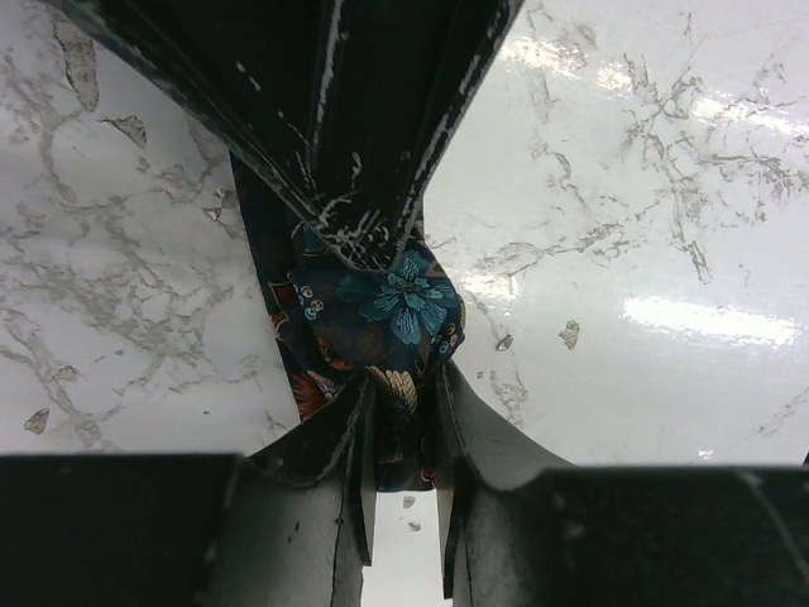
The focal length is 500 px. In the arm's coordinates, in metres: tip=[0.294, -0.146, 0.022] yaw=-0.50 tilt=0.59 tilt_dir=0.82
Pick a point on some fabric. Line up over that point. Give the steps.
Fabric: at (344, 321)
Where the gripper would land: (406, 367)
Gap right in the picture: about -0.018 m
Gap up in the picture: about 0.021 m
Picture right, in the arm's axes = (cos(yaw), sin(yaw)) = (cos(-0.50), sin(-0.50)) = (0.878, -0.479)
Picture up, in the arm's axes = (-sin(yaw), cos(yaw)) = (0.479, 0.878)
Move = gap right * picture right + gap up * picture up = -0.018 * (0.878, -0.479) + 0.021 * (0.479, 0.878) = (-0.006, 0.027) m
New position = tip + move = (0.294, -0.146) + (-0.006, 0.027) = (0.288, -0.119) m
Distance to move = sqrt((-0.006)^2 + 0.027^2) = 0.028 m
Lined up before the move (within 0.02 m)? 0.028 >= 0.02, so no
